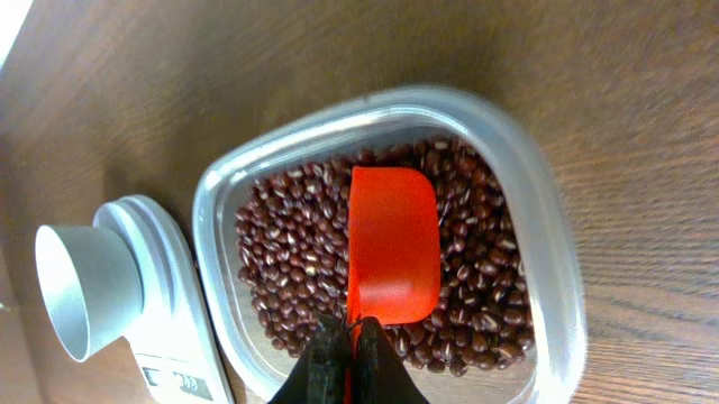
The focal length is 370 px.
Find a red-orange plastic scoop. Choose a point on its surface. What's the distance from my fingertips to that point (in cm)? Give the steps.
Where the fingertips would meet: at (355, 334), depth: about 9.5 cm
Red-orange plastic scoop: at (393, 200), depth: about 12.4 cm
Ahead = object depth - fingertip depth = 12.4 - 9.5 = 2.9 cm
Right of the fingertips: about 1.3 cm
Down from the fingertips: about -3.5 cm
Straight-line distance = sqrt(ahead^2 + right^2 + down^2) = sqrt(2.9^2 + 1.3^2 + (-3.5)^2) = 4.7 cm
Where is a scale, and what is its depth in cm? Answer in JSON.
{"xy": [120, 287], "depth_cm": 29.8}
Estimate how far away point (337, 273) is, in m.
0.167
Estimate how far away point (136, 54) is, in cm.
34.4
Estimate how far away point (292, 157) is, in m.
0.150
